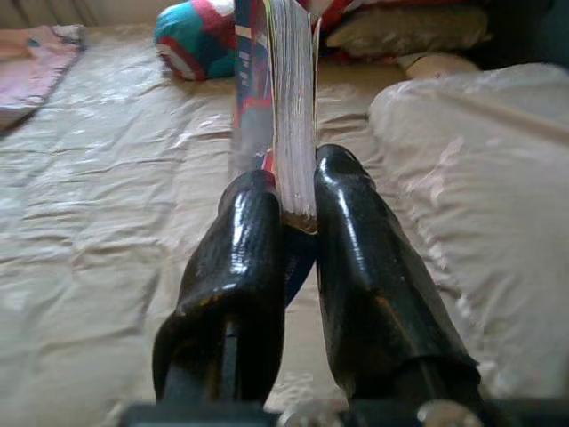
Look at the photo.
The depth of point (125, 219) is 24.1 inches.
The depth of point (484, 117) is 22.5 inches.
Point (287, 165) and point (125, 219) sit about 23.4 inches from each other.
